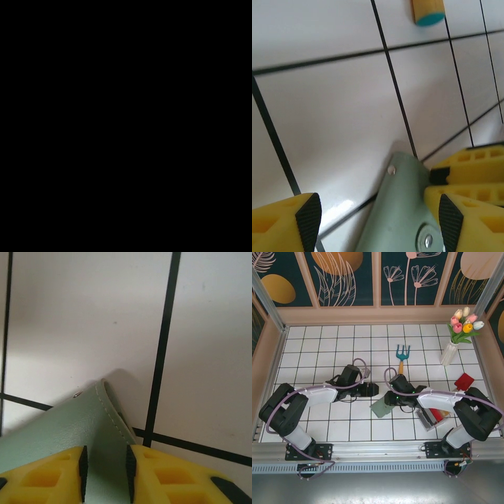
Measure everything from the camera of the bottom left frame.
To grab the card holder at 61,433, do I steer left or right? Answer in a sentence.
That's left.
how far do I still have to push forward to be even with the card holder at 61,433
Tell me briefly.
About 1.3 cm along the axis.
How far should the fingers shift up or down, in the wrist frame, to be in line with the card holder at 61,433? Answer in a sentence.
Offset is 0.2 cm up.
